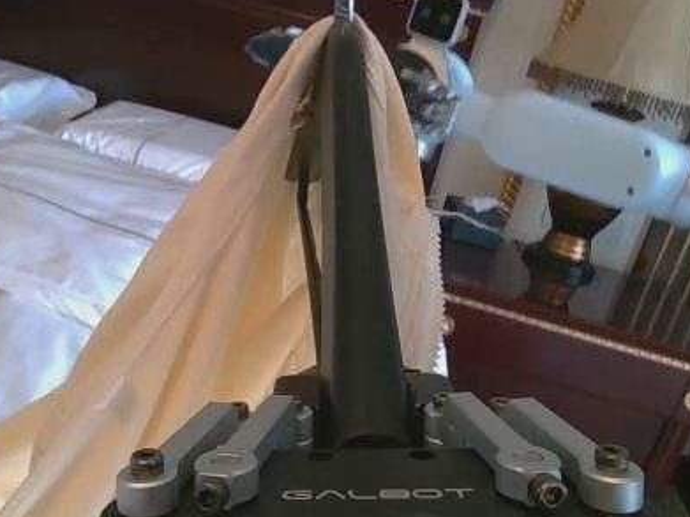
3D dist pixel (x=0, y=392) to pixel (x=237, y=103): 130 centimeters
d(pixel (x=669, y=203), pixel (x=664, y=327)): 100 centimeters
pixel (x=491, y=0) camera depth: 169 centimeters
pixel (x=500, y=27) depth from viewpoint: 177 centimeters
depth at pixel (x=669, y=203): 64 centimeters
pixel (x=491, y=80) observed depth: 181 centimeters
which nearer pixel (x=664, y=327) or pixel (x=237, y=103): pixel (x=664, y=327)
